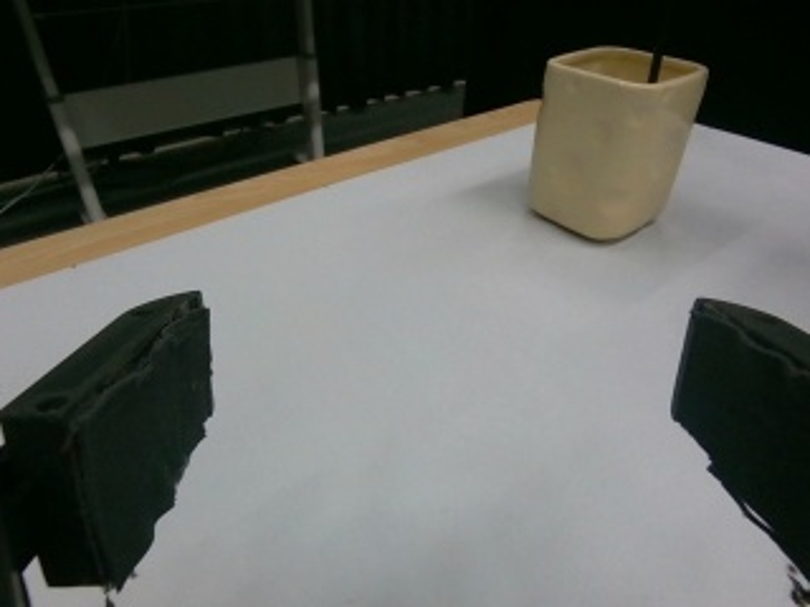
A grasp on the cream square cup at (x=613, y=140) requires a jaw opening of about 9.9 centimeters.
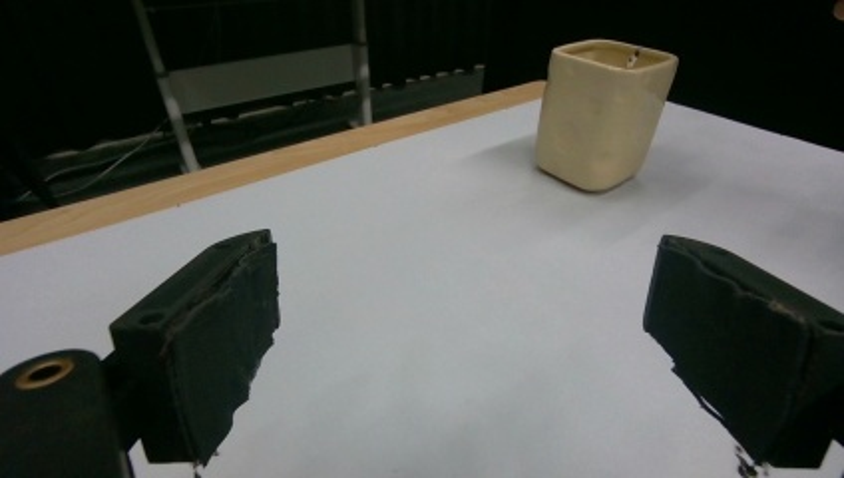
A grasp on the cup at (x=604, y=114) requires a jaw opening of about 9.8 centimeters.
